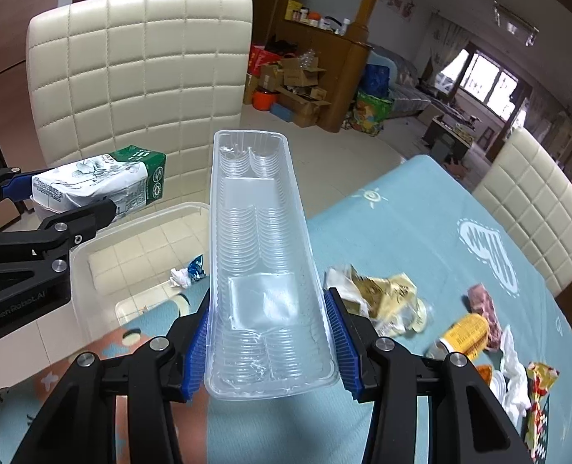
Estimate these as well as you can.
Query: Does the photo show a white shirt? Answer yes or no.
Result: No
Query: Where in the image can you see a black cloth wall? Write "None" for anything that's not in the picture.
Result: None
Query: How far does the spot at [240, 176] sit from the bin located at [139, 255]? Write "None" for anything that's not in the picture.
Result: A straight line from the bin located at [139, 255] to the spot at [240, 176] would be 444 millimeters long.
